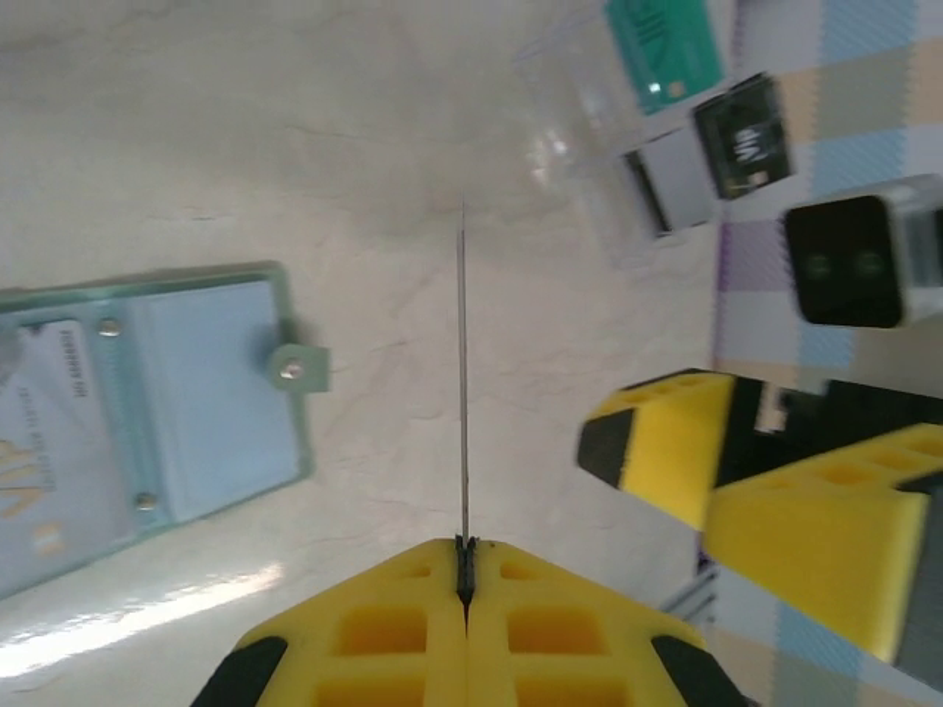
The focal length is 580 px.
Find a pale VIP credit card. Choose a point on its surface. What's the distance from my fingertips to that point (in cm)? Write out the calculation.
Where the fingertips would meet: pixel (468, 574), depth: about 9.3 cm
Pale VIP credit card: pixel (64, 494), depth: about 20.7 cm
Ahead = object depth - fingertip depth = 20.7 - 9.3 = 11.4 cm
Right of the fingertips: about -14.5 cm
Down from the fingertips: about 1.5 cm
Straight-line distance = sqrt(ahead^2 + right^2 + down^2) = sqrt(11.4^2 + (-14.5)^2 + 1.5^2) = 18.5 cm
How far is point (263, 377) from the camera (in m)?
0.260
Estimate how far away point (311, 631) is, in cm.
6.3
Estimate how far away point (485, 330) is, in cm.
38.4
